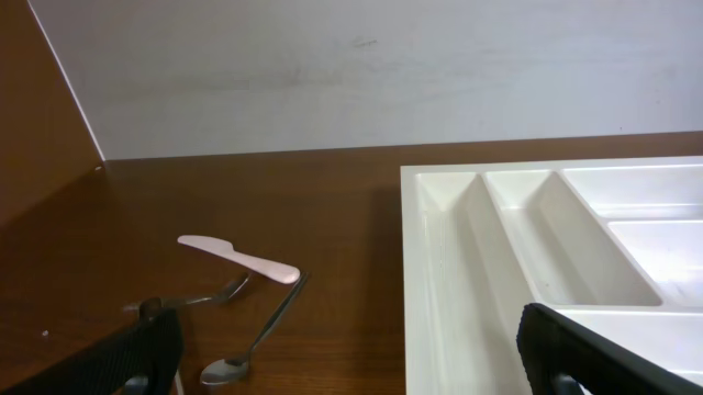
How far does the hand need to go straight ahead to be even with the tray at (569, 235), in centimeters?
22.8 cm

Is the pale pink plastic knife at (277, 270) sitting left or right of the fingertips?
left

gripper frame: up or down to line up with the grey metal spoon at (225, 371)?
down

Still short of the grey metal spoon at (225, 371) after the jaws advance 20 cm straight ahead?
no

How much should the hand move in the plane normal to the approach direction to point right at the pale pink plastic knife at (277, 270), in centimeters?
left by 7.7 cm / down by 15.4 cm

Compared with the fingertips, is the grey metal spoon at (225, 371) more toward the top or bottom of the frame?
bottom

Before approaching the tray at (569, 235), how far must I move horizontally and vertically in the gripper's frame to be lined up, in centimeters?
right by 21.5 cm / down by 11.5 cm

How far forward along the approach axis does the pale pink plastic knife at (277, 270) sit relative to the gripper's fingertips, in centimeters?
22.4 cm

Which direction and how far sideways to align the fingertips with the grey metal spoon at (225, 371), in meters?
left by 0.095 m

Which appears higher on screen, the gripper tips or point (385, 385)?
the gripper tips

